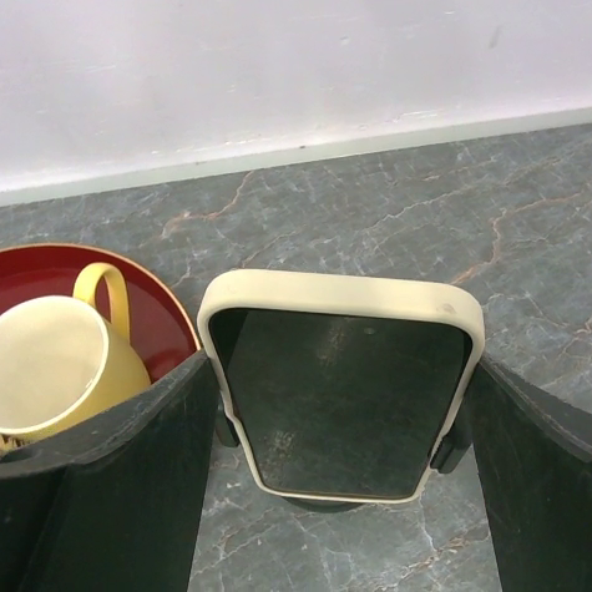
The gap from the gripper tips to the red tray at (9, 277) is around 39.1 cm.
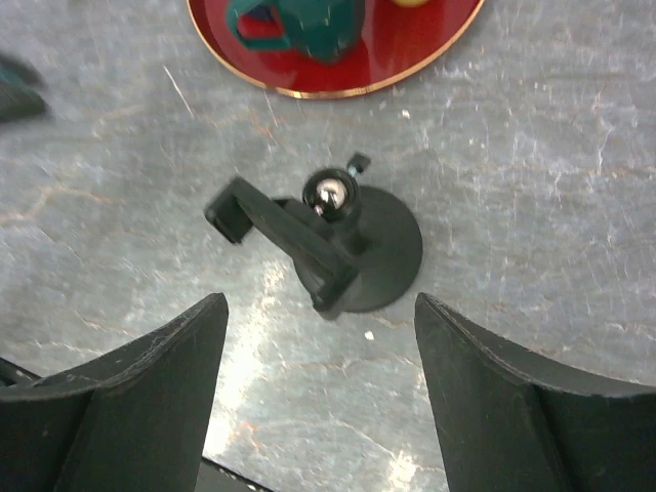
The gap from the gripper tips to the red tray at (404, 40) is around 32.1 cm.
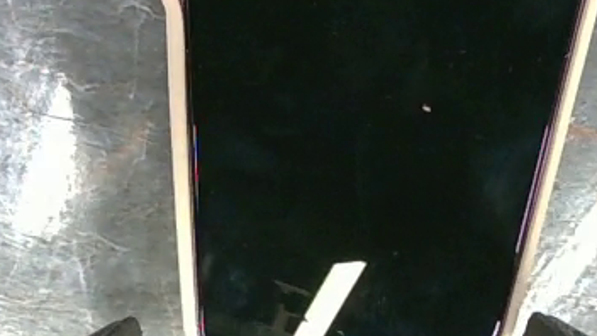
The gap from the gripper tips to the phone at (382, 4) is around 7.1 cm.
